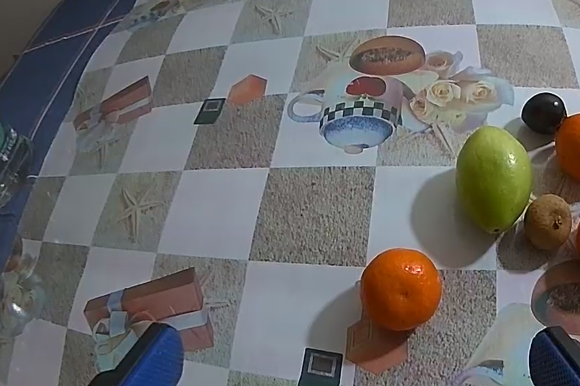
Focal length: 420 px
Would it be false to say the orange near (400, 282) is to the left of the kiwi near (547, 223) from the camera's view?

No.

In a y-up frame laid over the photo, is the y component of the offset vector from the green fruit near (494, 165) toward the kiwi positive or negative?

Negative.

After a quarter turn to the left, which edge would the kiwi be closer to, the bottom or top?

Top.

After mirroring the image left-to-right, which would appear higher, the kiwi or the orange near (400, 282)?

The kiwi.

Say someone nudges the green fruit near (494, 165) straight toward the middle of the picture. Would it slide left or right?

Left.

If the orange near (400, 282) stays put and the green fruit near (494, 165) is nudged so they touch, which way is the green fruit near (494, 165) nudged, left or right, as the camera sees it?

Left.

